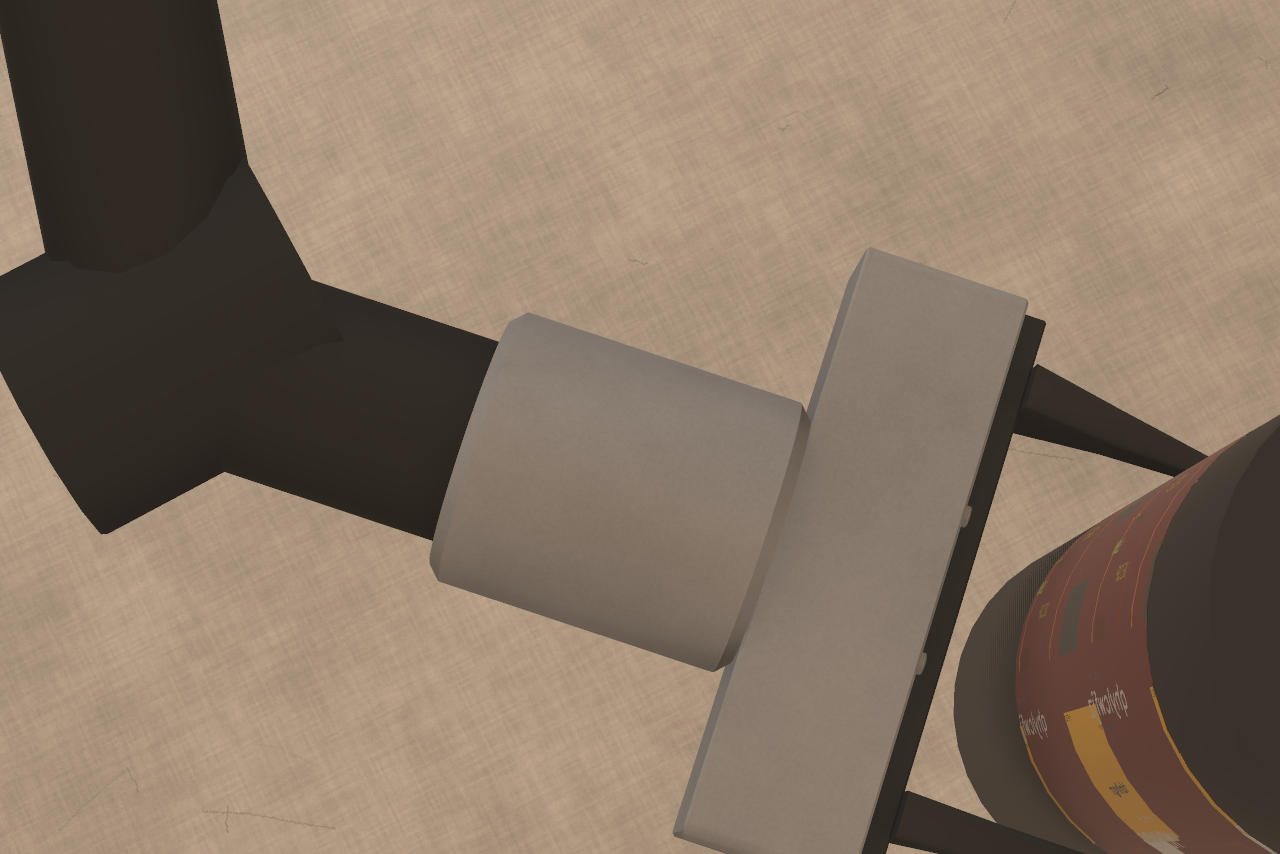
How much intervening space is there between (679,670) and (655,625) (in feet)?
1.03

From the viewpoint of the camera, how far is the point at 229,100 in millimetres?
552

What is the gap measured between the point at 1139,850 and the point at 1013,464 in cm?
35.3

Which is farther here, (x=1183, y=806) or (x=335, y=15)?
(x=335, y=15)

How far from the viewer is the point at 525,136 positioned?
2.944 feet

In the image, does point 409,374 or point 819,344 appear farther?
point 819,344

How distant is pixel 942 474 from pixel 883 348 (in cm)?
3.1

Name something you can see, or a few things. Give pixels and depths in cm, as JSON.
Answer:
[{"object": "bottle", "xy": [1140, 673], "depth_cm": 45.3}]

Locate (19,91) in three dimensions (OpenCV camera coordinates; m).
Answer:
(-0.133, -0.072, 0.542)

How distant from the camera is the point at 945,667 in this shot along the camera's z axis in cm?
85.4

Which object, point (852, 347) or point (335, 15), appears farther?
point (335, 15)

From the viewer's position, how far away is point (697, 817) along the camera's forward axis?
53.5cm

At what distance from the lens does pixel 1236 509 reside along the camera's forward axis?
1.349ft

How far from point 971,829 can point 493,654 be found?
33.4 centimetres

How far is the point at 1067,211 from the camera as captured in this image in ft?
2.92

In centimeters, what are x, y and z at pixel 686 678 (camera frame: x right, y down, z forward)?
(1.6, 8.5, 85.4)

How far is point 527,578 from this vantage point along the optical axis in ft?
1.78

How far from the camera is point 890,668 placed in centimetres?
54.3
